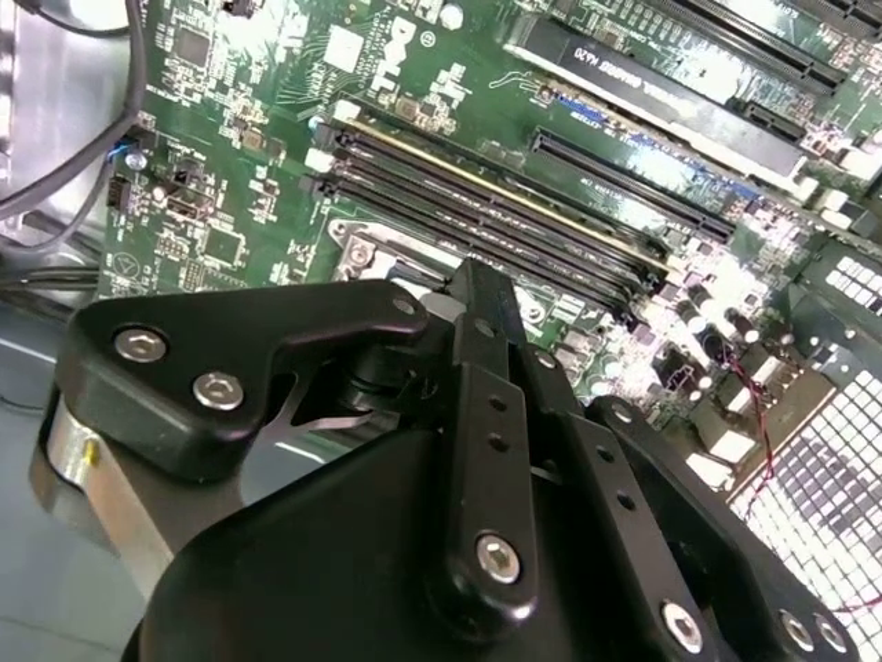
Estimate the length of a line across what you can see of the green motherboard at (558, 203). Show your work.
Physical size: about 31.2 cm
Edge pixels: (112, 203), (867, 203)
Size in pixels = 867 - 112 = 755 px
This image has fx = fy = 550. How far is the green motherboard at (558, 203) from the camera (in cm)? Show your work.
Distance = focal length * physical size / size in pixels = 550 * 31.2 / 755 = 22.7 cm
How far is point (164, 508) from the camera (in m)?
0.068
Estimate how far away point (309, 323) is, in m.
0.095
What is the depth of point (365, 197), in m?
0.225
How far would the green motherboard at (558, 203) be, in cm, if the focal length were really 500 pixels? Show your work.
Distance = focal length * physical size / size in pixels = 500 * 31.2 / 755 = 20.7 cm
